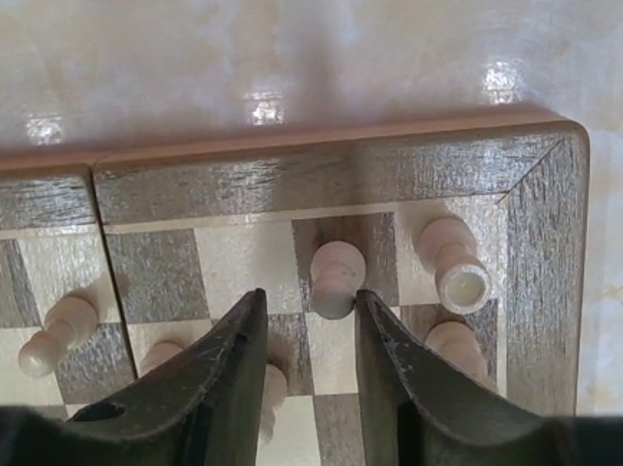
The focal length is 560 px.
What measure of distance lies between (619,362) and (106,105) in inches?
7.95

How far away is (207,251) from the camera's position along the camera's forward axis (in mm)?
173

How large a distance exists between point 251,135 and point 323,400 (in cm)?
9.1

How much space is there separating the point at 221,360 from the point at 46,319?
102 millimetres

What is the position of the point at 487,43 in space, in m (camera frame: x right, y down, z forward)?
(0.054, -0.058, 0.170)

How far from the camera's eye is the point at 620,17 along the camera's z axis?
0.165 m

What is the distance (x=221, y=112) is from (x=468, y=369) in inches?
4.32

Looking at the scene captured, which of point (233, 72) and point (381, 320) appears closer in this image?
point (381, 320)

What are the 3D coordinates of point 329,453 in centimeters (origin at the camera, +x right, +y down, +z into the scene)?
(0.6, 7.7, 19.5)

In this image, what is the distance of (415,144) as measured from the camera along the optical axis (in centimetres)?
15.7

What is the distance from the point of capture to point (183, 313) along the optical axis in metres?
0.181

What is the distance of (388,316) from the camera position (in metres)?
0.122

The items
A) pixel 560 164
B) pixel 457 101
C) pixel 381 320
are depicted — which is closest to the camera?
pixel 381 320

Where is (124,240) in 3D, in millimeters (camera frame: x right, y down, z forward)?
(-57, 2, 174)

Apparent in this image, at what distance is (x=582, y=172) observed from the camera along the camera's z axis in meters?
0.156

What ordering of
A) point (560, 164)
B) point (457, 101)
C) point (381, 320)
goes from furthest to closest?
point (457, 101) > point (560, 164) > point (381, 320)

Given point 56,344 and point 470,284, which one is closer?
point 470,284

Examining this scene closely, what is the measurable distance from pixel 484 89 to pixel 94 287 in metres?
0.138

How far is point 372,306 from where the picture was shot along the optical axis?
0.128 metres

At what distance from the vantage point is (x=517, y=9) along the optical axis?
16.6 centimetres

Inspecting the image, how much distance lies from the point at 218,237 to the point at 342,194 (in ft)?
0.130

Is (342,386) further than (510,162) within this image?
Yes

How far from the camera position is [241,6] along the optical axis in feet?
0.566
